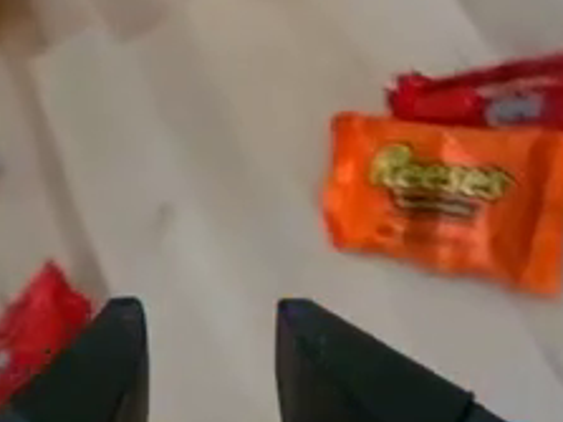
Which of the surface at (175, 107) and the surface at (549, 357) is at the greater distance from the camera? The surface at (175, 107).
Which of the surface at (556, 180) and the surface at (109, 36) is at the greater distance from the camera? The surface at (109, 36).
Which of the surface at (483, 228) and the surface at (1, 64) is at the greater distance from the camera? The surface at (1, 64).
